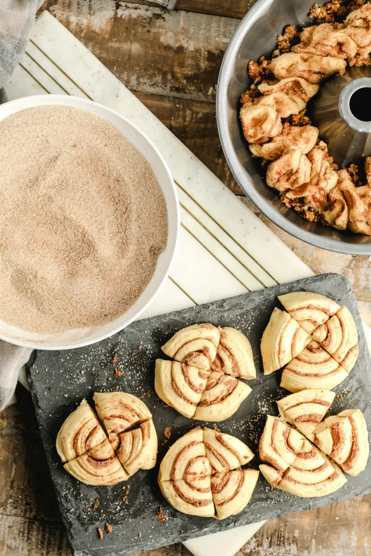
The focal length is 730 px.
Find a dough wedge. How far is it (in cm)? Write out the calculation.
Pixel: (281, 341)
Edges: (269, 374), (290, 316)
Span in the image = sqrt((290 - 269)^2 + (374 - 316)^2) = 62 px
Actual span: about 5.0 cm
Depth = focal length * actual span / span in the image = 730 * 5.0 / 62 = 58.9 cm
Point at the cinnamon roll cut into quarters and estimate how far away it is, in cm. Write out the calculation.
Pixel: (208, 474)
Edges: (159, 467), (256, 482)
Span in the image = sqrt((256 - 159)^2 + (482 - 467)^2) = 98 px
Actual span: about 7.8 cm
Depth = focal length * actual span / span in the image = 730 * 7.8 / 98 = 58.1 cm
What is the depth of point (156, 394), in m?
0.602
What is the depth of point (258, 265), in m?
0.612
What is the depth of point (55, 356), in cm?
60.0
